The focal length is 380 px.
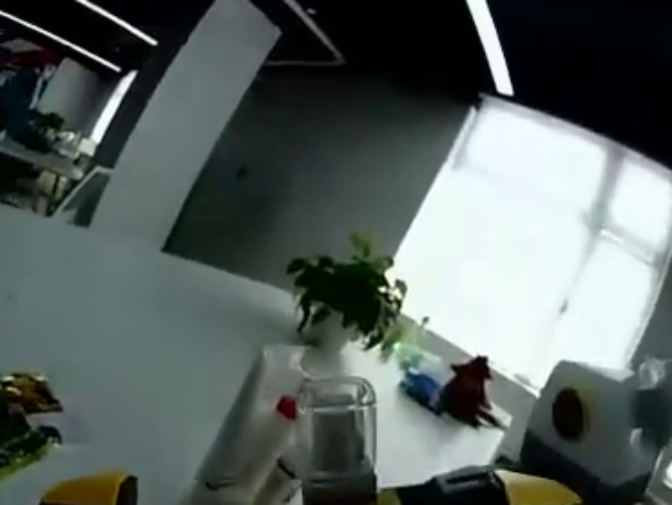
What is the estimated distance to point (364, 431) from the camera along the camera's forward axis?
0.399ft

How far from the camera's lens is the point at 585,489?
0.125m

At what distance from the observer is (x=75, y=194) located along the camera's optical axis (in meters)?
1.507

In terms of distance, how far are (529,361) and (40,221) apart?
2552mm

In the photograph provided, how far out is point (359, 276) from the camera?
1125 mm

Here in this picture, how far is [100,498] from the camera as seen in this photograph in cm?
6.9

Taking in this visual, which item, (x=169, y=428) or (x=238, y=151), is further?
(x=238, y=151)

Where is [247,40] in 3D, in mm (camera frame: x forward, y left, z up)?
(2798, 699, 1798)

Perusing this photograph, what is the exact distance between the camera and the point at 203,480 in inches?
11.54

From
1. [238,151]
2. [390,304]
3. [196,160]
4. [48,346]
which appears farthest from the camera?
[238,151]

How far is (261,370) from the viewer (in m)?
0.288

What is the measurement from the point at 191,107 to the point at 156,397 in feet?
9.147

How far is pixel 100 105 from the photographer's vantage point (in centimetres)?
487.0

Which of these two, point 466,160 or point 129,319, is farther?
point 466,160

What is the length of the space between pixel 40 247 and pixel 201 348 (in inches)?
17.71

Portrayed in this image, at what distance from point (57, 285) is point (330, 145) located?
289.9cm

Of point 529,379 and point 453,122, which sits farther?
point 453,122

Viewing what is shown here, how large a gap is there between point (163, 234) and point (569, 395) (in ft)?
10.718

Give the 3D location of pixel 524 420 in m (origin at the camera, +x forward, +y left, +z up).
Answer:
(1.980, -1.179, -0.986)

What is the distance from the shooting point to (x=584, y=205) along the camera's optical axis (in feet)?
7.212

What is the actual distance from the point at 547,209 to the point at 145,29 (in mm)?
4969

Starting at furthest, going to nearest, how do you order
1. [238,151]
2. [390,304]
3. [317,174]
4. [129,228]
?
[238,151] → [317,174] → [129,228] → [390,304]

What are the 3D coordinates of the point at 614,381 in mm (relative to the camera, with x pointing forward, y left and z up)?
(137, -133, -54)
